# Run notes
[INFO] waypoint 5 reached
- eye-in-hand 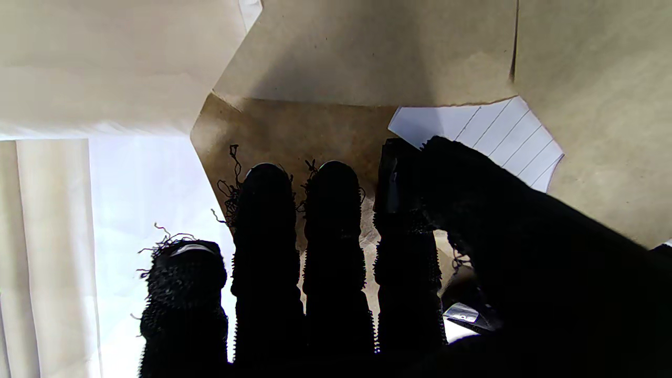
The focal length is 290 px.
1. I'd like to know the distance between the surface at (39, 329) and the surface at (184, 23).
19.2 inches
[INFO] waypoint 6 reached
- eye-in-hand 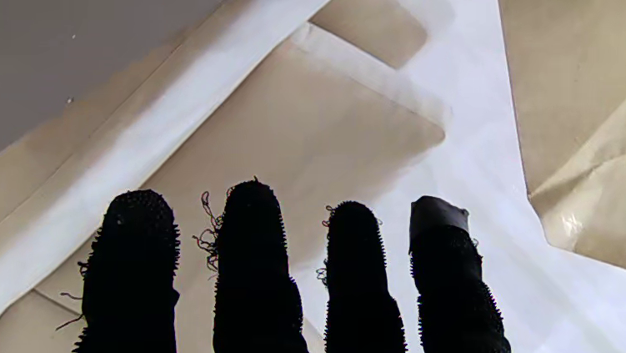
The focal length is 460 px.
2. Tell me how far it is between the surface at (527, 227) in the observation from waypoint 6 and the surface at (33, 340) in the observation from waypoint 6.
21.8 inches
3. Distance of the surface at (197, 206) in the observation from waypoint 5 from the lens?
17.9 inches
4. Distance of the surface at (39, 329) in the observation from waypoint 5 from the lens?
16.0 inches
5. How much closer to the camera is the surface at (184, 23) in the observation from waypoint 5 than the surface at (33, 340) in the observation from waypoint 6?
5.3 inches
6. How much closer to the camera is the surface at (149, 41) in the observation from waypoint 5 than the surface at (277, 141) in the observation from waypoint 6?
5.4 inches
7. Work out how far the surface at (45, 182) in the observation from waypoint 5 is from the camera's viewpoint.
15.2 inches
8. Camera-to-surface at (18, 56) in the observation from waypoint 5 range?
13.9 inches
